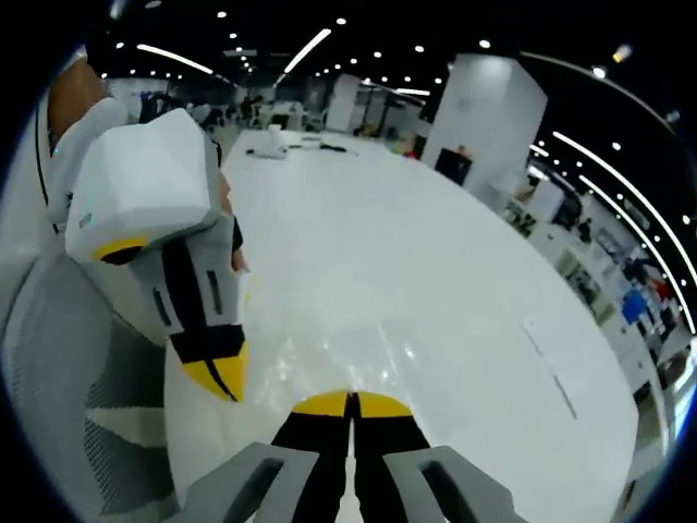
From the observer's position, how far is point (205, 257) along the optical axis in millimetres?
113

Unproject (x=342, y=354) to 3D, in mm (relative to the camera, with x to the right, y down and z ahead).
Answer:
(-8, 87, 249)

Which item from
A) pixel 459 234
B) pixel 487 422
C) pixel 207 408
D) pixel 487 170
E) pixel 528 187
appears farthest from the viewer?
pixel 487 170

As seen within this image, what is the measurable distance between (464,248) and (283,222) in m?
0.43

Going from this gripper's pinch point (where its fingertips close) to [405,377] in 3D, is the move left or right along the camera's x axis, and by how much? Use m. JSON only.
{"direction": "right", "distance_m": 0.053}

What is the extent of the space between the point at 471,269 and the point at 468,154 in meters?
2.32

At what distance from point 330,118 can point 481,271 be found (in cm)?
478.6

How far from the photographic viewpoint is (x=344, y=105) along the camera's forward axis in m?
3.79

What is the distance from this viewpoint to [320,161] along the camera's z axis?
2.551 ft

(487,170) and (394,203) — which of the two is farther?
(487,170)

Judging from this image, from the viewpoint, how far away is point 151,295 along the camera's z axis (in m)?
0.11

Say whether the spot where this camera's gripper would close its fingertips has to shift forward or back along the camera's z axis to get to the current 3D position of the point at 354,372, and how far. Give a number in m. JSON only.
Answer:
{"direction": "forward", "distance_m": 0.109}

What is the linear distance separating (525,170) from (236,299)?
345.5 centimetres

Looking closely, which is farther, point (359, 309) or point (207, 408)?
point (359, 309)

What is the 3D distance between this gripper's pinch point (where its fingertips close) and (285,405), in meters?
0.12

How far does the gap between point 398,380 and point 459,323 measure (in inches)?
6.14

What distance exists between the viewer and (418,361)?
0.27m

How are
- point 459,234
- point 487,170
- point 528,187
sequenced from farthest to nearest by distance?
point 487,170 > point 528,187 > point 459,234

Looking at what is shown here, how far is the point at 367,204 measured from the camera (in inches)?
22.39

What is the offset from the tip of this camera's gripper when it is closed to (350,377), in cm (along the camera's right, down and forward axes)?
(-1.1, 5.2, 10.3)

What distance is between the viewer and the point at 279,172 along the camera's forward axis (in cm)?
61.3

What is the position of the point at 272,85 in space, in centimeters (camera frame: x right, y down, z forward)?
(-143.9, -359.0, 301.4)

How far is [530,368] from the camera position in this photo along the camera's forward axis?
0.29m

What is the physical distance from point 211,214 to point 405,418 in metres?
0.13

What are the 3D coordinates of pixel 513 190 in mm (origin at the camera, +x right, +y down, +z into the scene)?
(1714, -911, 1837)

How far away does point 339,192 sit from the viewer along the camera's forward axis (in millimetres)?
582

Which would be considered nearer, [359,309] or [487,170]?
[359,309]
